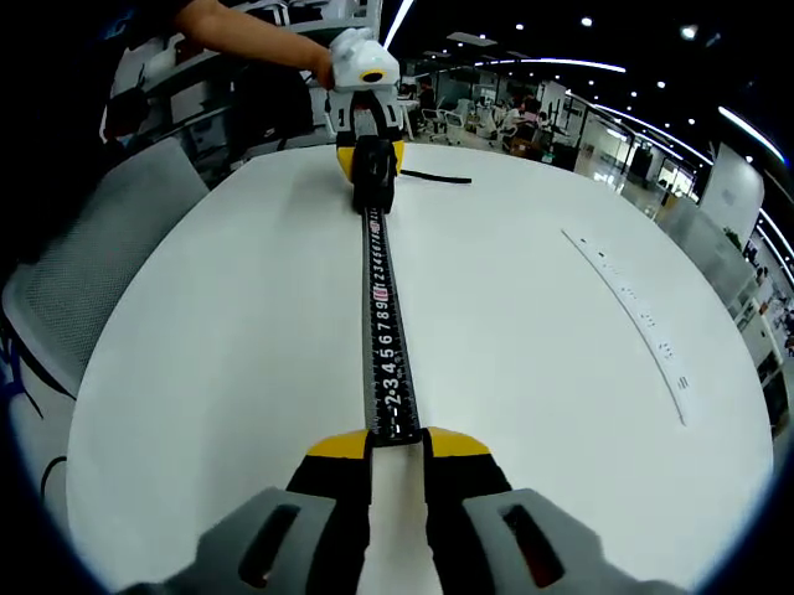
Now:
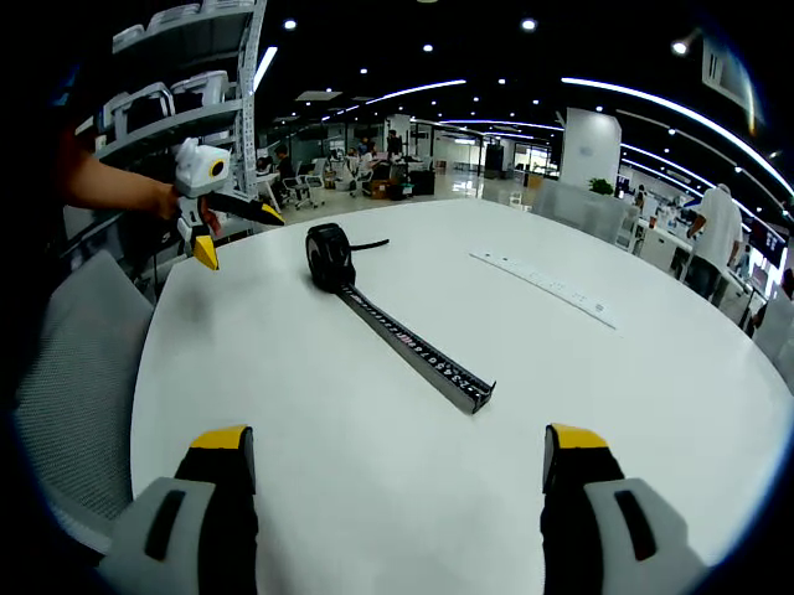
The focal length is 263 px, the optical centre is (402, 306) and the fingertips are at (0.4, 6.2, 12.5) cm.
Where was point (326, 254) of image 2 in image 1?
[366, 169]
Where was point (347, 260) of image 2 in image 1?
[387, 180]
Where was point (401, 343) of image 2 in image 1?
[370, 296]
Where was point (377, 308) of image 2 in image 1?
[389, 245]
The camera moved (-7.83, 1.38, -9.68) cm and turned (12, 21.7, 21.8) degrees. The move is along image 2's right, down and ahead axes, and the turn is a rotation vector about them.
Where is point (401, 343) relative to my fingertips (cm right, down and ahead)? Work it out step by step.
Match in image 1: (370, 296)
Lens distortion: small
With the camera's turn undone = (370, 296) rotated by (-12, -21.7, -21.8) degrees = (269, 389)
Parallax in x = 269 − 401 = -132 px
Pixels from centre = 269 − 402 = -133 px
Depth = (focal length × move right − pixels from centre × move ahead) / parallax = (263 × (-7.83) − (-133) × (-9.68)) / (-132) = (-2059.29 − 1287.44) / (-132) = -3346.73 / (-132) = 25.4 cm
Right of the camera = (x − centre x) × depth / focal length = (401 − 402) × 25.4 / 263 = -0.1 cm
Down from the camera = (y − centre y) × depth / focal length = (343 − 306) × 25.4 / 263 = 3.6 cm
Offset = (right, down, depth) − fingertips = (-0.1, 3.6, 25.4) − (0.4, 6.2, 12.5) = (-0.5, -2.6, 12.9) cm
Would closing now pinch that exact spot? no
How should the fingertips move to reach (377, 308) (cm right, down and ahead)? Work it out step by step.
Match in image 1: (389, 245)
Lens distortion: small
With the camera's turn undone = (389, 245) rotated by (-12, -21.7, -21.8) degrees = (272, 327)
Parallax in x = 272 − 377 = -105 px
Pixels from centre = 272 − 402 = -130 px
Depth = (focal length × move right − pixels from centre × move ahead) / parallax = (263 × (-7.83) − (-130) × (-9.68)) / (-105) = (-2059.29 − 1258.4) / (-105) = -3317.69 / (-105) = 31.6 cm
Right of the camera = (x − centre x) × depth / focal length = (377 − 402) × 31.6 / 263 = -3.0 cm
Down from the camera = (y − centre y) × depth / focal length = (308 − 306) × 31.6 / 263 = 0.2 cm
Offset = (right, down, depth) − fingertips = (-3.0, 0.2, 31.6) − (0.4, 6.2, 12.5) = (-3.4, -6.0, 19.1) cm
Would closing now pinch that exact spot? no
